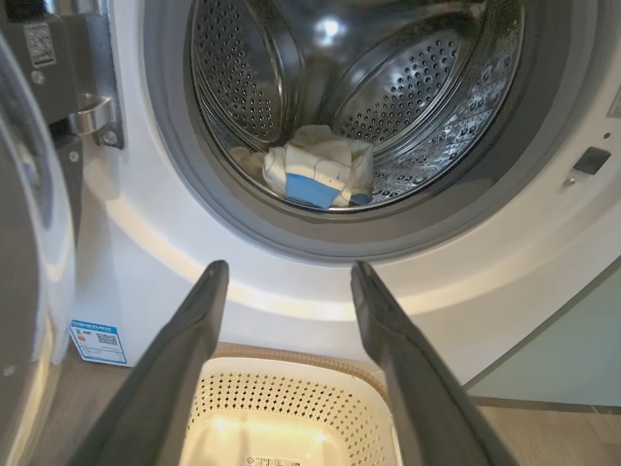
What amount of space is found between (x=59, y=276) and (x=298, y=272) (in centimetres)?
26.0

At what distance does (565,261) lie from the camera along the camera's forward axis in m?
0.327

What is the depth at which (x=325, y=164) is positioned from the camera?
0.379m

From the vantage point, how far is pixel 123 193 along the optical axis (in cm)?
28.3

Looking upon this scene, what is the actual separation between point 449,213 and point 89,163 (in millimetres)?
337

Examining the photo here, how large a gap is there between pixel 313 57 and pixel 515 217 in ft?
1.279

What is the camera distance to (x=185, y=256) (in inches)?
13.02

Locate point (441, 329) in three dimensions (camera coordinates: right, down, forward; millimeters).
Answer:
(162, 120, 403)

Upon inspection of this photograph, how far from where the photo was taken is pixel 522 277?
0.341 m

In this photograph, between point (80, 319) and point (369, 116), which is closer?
point (80, 319)

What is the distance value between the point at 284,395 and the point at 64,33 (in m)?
0.487

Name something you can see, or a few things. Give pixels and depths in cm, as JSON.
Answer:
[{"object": "drum", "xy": [415, 84], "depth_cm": 54.9}, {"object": "small blue sticker", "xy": [98, 340], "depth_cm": 41.7}]

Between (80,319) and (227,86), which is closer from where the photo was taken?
(80,319)

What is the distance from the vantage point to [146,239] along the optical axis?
12.03 inches

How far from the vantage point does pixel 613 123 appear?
253 mm

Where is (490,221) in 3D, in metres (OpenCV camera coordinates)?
(0.176, -0.012, 0.319)

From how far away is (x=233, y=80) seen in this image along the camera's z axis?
0.532 meters
